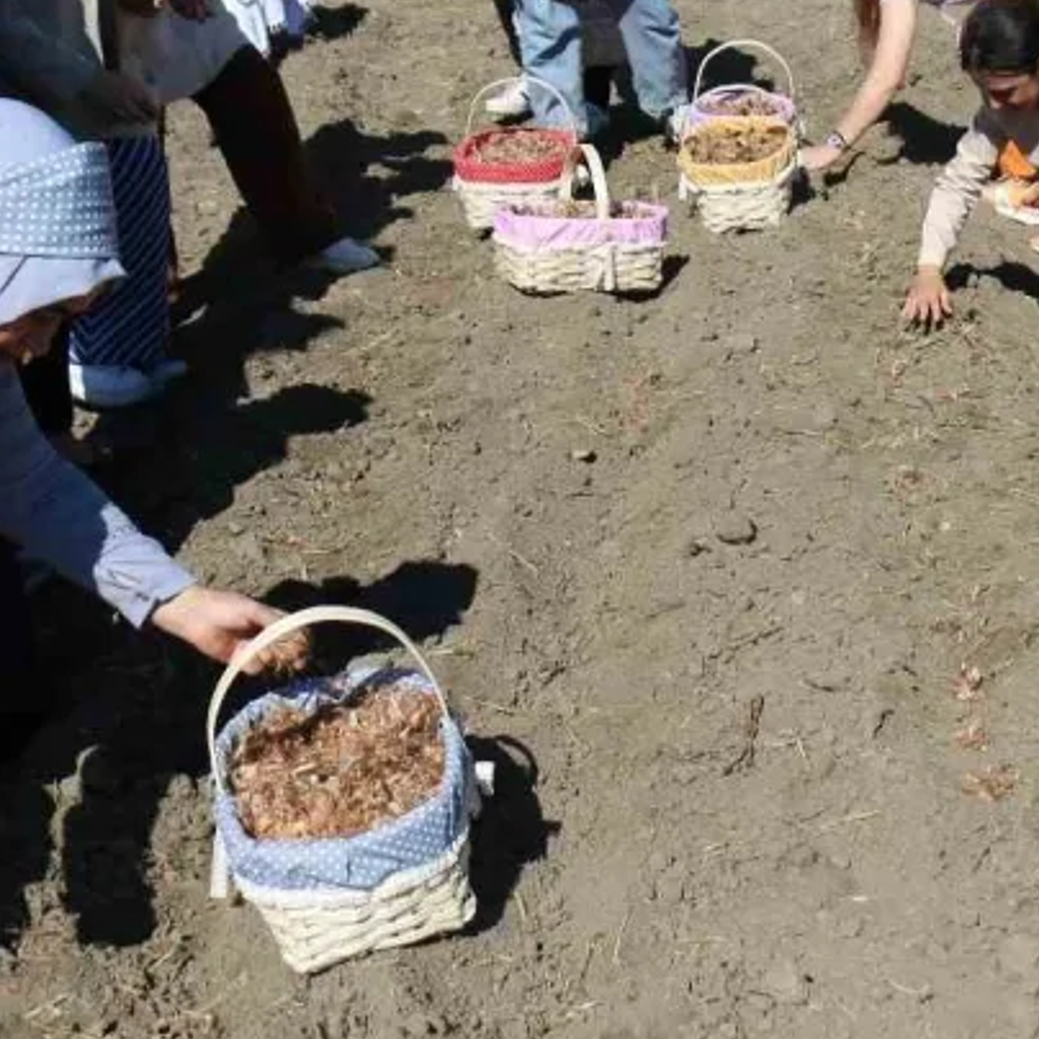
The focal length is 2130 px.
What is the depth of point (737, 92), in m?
6.879
